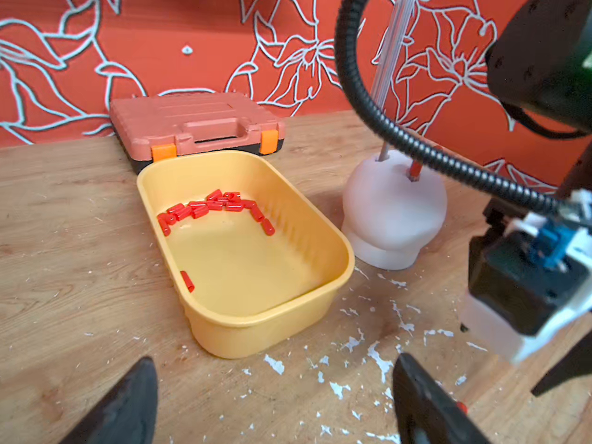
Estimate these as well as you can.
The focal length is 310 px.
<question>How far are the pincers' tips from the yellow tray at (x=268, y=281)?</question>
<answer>That's about 245 millimetres.</answer>
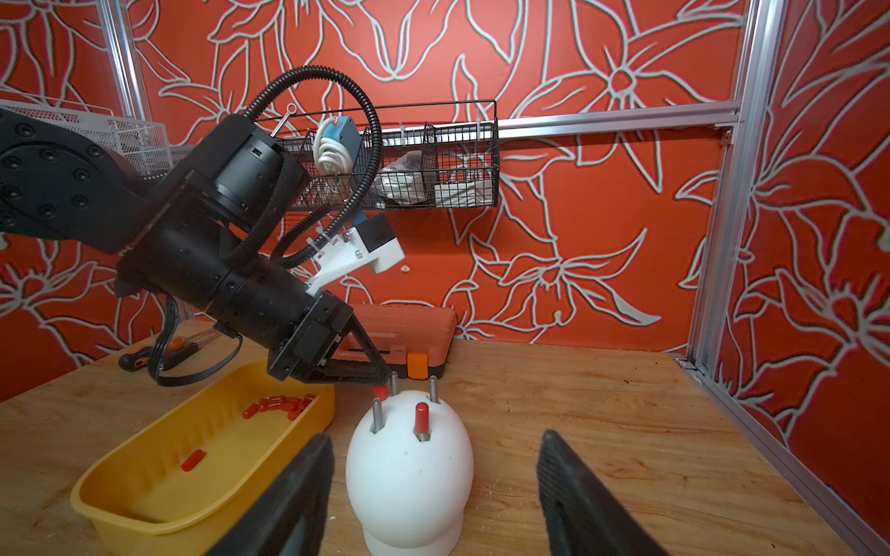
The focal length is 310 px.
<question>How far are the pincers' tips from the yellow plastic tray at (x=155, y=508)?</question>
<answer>That's about 421 millimetres.</answer>
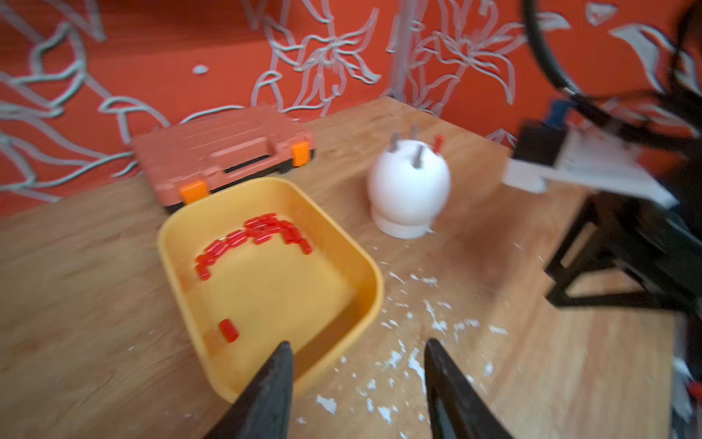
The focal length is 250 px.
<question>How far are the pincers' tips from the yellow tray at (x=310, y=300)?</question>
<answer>That's about 211 millimetres.</answer>
